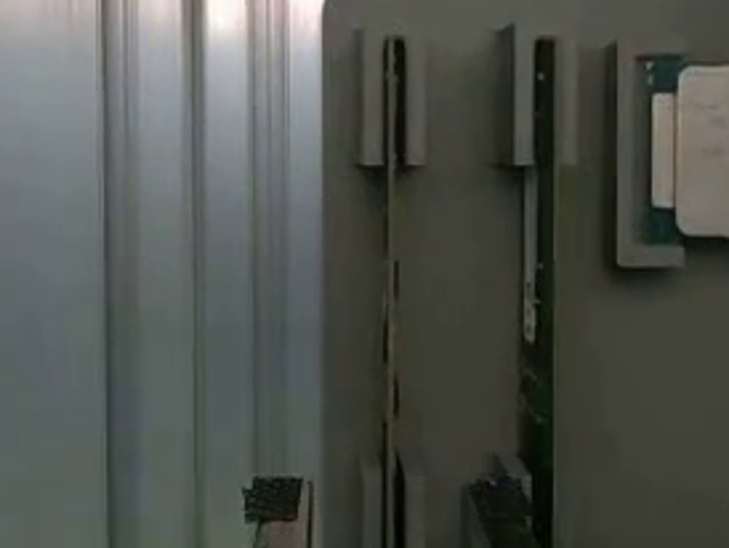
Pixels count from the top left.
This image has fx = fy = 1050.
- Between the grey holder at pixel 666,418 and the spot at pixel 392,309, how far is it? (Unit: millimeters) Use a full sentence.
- Measured point to point, the spot at pixel 392,309 and the grey holder at pixel 666,418 are 79 millimetres apart.
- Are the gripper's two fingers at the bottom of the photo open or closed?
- open, with a gap between
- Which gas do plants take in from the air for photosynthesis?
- carbon dioxide
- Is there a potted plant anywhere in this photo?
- no, there isn't one
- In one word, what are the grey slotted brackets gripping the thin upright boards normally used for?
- holding
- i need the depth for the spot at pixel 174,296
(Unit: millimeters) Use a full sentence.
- The distance between the lens and the spot at pixel 174,296 is 280 millimetres.
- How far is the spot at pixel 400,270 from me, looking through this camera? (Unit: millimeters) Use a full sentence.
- The distance from the camera to the spot at pixel 400,270 is 274 millimetres.
